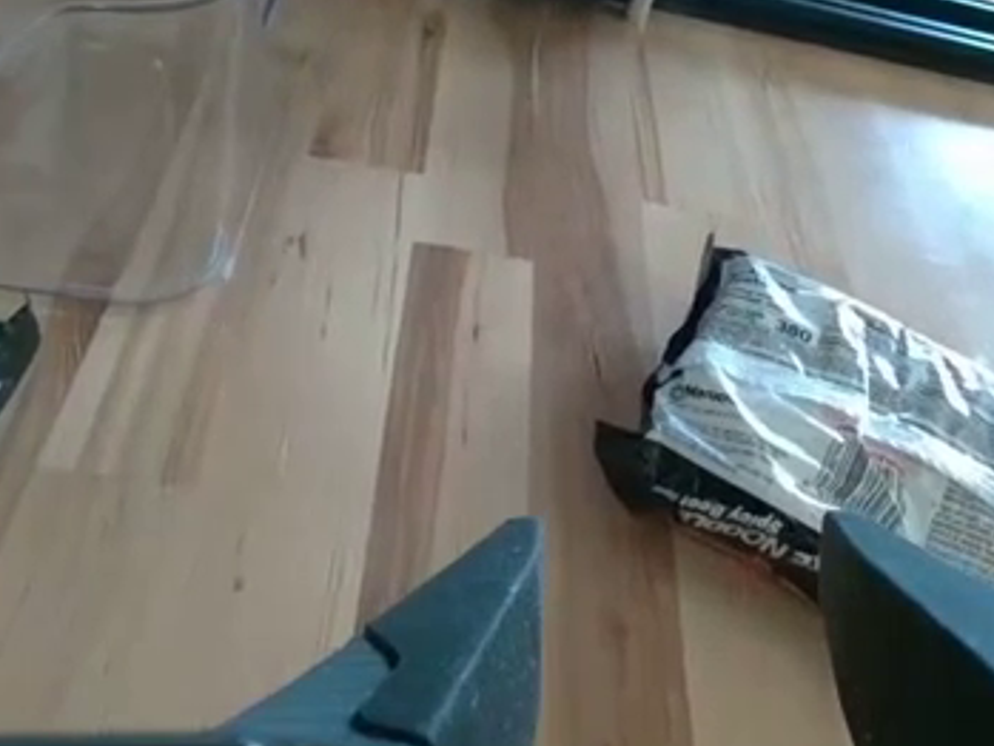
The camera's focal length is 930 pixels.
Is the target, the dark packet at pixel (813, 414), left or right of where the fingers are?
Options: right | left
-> right
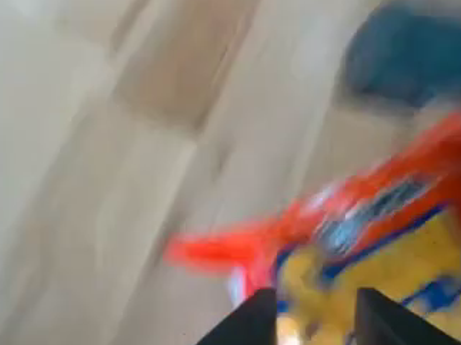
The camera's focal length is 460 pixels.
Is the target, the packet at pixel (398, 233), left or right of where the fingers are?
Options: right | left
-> right
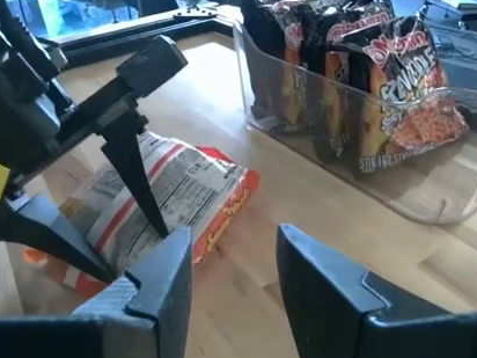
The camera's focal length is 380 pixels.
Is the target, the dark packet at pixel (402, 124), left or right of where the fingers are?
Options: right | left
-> right
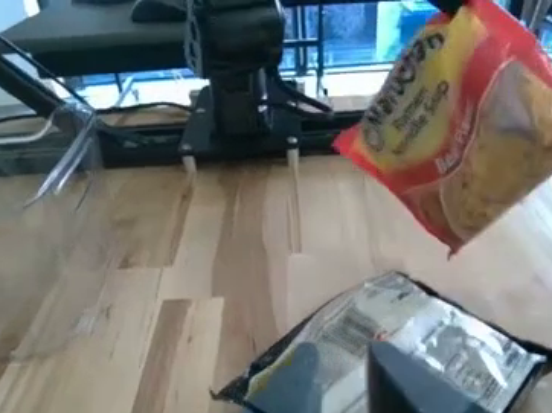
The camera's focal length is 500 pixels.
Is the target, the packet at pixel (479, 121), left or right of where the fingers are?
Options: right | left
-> right
